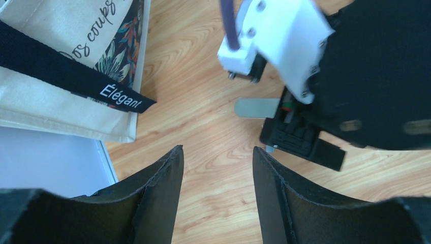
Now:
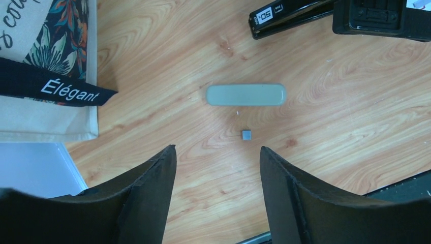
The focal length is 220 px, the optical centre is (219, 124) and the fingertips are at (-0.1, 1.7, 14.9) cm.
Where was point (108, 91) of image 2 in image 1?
[148, 100]
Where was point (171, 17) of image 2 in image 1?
[208, 40]
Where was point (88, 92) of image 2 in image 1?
[133, 99]
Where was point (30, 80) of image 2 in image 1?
[95, 83]
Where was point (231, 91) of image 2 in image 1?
[257, 104]
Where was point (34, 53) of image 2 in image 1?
[101, 62]
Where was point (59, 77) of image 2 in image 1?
[115, 83]
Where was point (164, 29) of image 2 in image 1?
[201, 50]
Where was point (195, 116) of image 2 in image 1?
[223, 127]
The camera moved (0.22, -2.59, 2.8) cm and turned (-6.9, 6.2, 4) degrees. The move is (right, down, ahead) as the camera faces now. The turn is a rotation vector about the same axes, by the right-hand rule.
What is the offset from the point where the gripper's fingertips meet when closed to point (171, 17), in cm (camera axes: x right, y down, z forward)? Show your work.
Same point in image 1: (208, 40)
Lens distortion: small
With the camera's turn undone = (208, 40) rotated by (6.9, -6.2, -4) degrees = (175, 9)
Disparity in y = 9 - 17 = -8 px, too small to triangulate
Depth by eye ≈ 32.6 cm
Right of the camera ≈ -7.2 cm
Down from the camera ≈ -16.0 cm
From the fingertips = (right, down, depth) - fingertips = (-7.2, -16.0, 32.6) - (-0.1, 1.7, 14.9) = (-7.1, -17.7, 17.7) cm
Would closing now pinch that exact spot? no
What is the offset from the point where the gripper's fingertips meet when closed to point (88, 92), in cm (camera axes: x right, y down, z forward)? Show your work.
Same point in image 1: (133, 99)
Lens distortion: small
With the camera's turn undone = (133, 99) rotated by (6.9, -6.2, -4) degrees = (99, 77)
Disparity in y = 77 - 92 = -15 px
Pixels from centre = 77 - 124 = -47 px
Depth = (focal length × move down - pixels from centre × move ahead) / disparity = (220 × (-2.59) - (-47) × 2.8) / (-15) = (-569.8 - (-131.6)) / (-15) = -438.2 / (-15) = 29.2 cm
Right of the camera = (x - centre x) × depth / focal length = (88 - 219) × 29.2 / 220 = -17.4 cm
Down from the camera = (y - centre y) × depth / focal length = (92 - 124) × 29.2 / 220 = -4.2 cm
From the fingertips = (right, down, depth) - fingertips = (-17.4, -4.2, 29.2) - (-0.1, 1.7, 14.9) = (-17.3, -5.9, 14.3) cm
Would closing now pinch that exact spot? no
